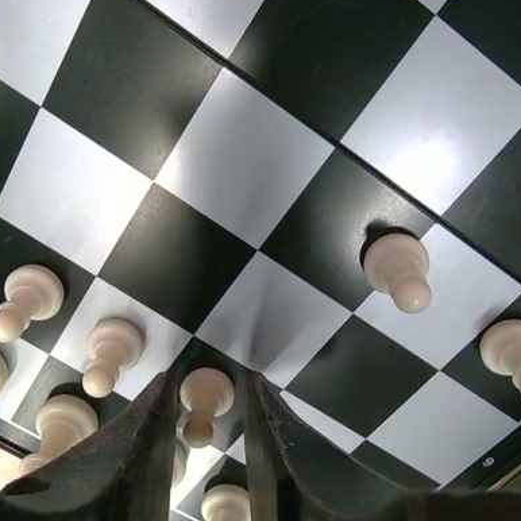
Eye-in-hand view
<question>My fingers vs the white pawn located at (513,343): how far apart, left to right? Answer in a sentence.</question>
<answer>Measured sideways from the fingers, the position of the white pawn located at (513,343) is 7.8 centimeters to the right.</answer>
